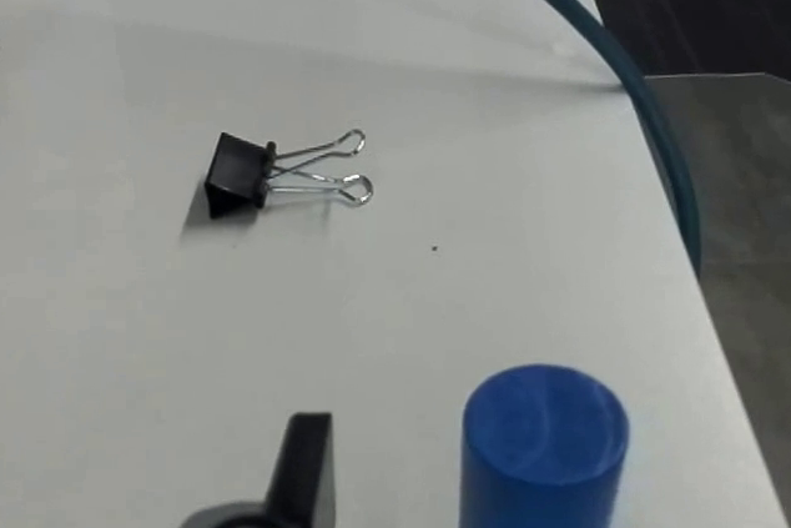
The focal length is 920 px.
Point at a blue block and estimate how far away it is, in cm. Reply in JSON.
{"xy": [542, 513], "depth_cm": 15.8}
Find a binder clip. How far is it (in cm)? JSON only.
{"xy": [238, 175], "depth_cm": 32.0}
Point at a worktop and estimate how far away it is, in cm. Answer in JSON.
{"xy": [19, 393], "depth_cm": 26.0}
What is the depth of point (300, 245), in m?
0.309
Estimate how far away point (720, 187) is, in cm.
197.4
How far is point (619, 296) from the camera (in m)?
0.285
